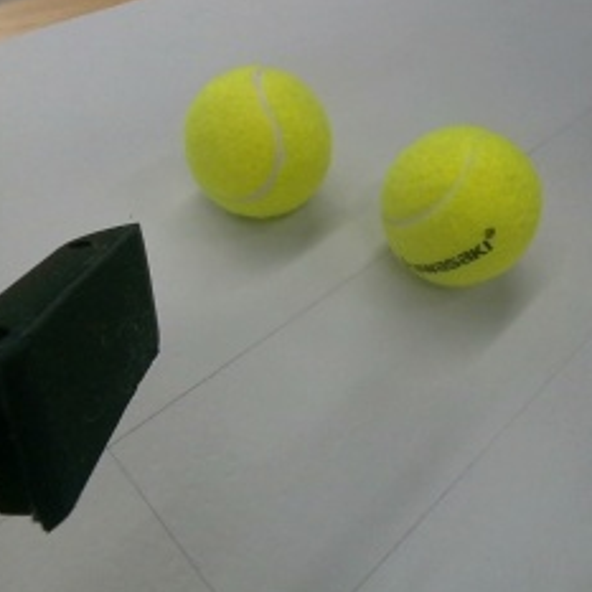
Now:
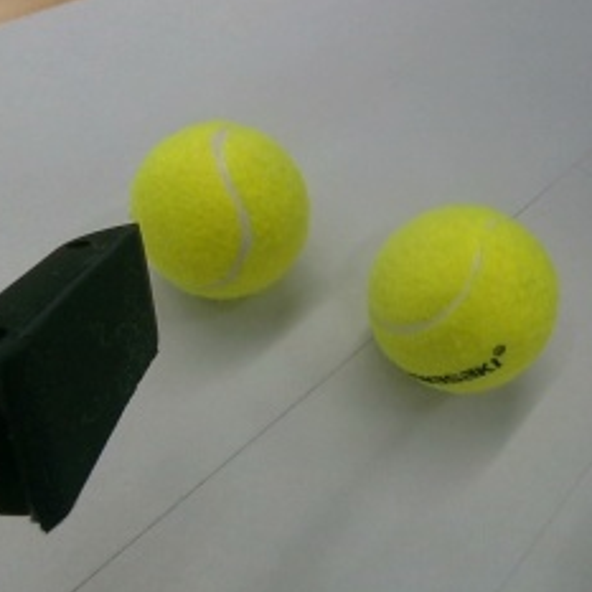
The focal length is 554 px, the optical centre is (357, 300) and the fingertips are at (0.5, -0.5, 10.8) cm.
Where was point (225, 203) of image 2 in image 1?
[263, 122]
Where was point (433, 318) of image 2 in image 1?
[433, 206]
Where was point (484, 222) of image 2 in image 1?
[476, 131]
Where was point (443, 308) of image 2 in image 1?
[441, 196]
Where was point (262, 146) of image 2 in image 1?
[293, 82]
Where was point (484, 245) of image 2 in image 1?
[475, 147]
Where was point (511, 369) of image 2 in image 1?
[502, 257]
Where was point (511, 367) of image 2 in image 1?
[502, 252]
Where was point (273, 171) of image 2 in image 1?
[301, 101]
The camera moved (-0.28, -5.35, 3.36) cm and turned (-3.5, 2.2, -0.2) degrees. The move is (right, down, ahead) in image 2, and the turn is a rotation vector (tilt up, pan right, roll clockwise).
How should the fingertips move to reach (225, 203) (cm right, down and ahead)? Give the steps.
Same point in image 1: (263, 122)
Lens distortion: small
Without the rotation = (263, 122) rotated by (3.5, -2.2, 0.2) degrees = (239, 82)
Disparity in y = 82 - 203 = -121 px
Pixels from centre = 82 - 300 = -218 px
Depth = (focal length * move down - pixels from centre * move ahead) / disparity = (554 * (-5.35) - (-218) * 3.36) / (-121) = (-2963.9 - (-732.48)) / (-121) = -2231.42 / (-121) = 18.4 cm
Right of the camera = (x - centre x) * depth / focal length = (225 - 357) * 18.4 / 554 = -4.4 cm
Down from the camera = (y - centre y) * depth / focal length = (203 - 300) * 18.4 / 554 = -3.2 cm
Offset = (right, down, depth) - fingertips = (-4.4, -3.2, 18.4) - (0.5, -0.5, 10.8) = (-4.9, -2.7, 7.6) cm
Would closing now pinch that exact spot? no
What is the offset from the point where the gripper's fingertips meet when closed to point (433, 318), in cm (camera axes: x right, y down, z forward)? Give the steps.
Same point in image 1: (433, 206)
Lens distortion: small
Without the rotation = (433, 206) rotated by (3.5, -2.2, 0.2) degrees = (413, 172)
Disparity in y = 172 - 318 = -146 px
Pixels from centre = 172 - 300 = -128 px
Depth = (focal length * move down - pixels from centre * move ahead) / disparity = (554 * (-5.35) - (-128) * 3.36) / (-146) = (-2963.9 - (-430.08)) / (-146) = -2533.82 / (-146) = 17.4 cm
Right of the camera = (x - centre x) * depth / focal length = (433 - 357) * 17.4 / 554 = 2.4 cm
Down from the camera = (y - centre y) * depth / focal length = (318 - 300) * 17.4 / 554 = 0.6 cm
Offset = (right, down, depth) - fingertips = (2.4, 0.6, 17.4) - (0.5, -0.5, 10.8) = (1.9, 1.1, 6.6) cm
Would closing now pinch that exact spot? no
